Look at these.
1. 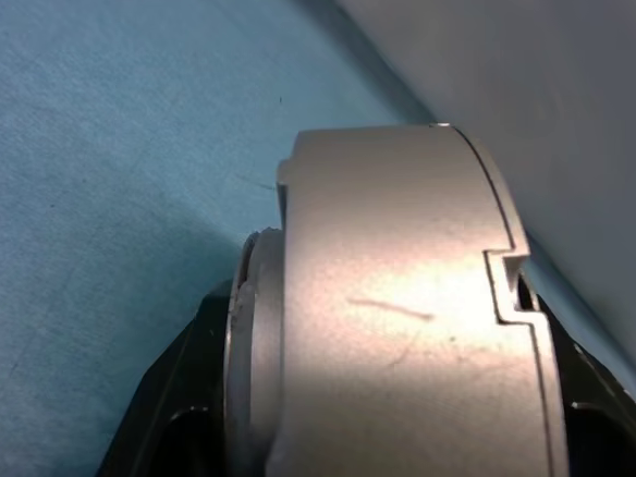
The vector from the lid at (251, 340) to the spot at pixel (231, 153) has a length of 11.1 centimetres.
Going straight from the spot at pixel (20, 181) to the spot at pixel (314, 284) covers 8.2 centimetres.
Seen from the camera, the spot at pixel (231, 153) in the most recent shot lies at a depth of 16.2 centimetres.
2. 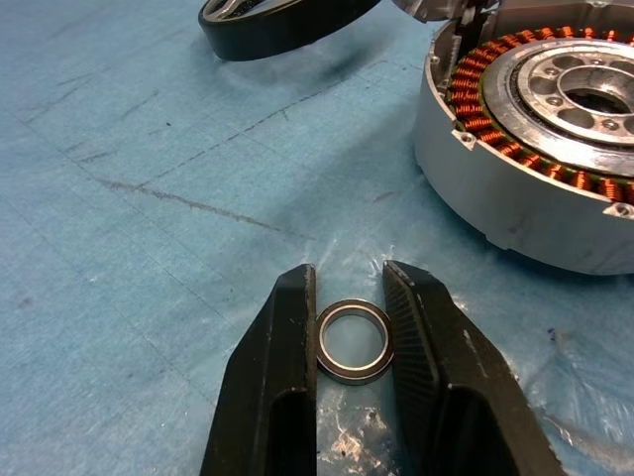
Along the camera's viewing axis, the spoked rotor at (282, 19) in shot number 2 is 13.6 centimetres out.
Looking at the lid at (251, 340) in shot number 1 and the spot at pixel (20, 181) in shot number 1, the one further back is the spot at pixel (20, 181) in shot number 1.
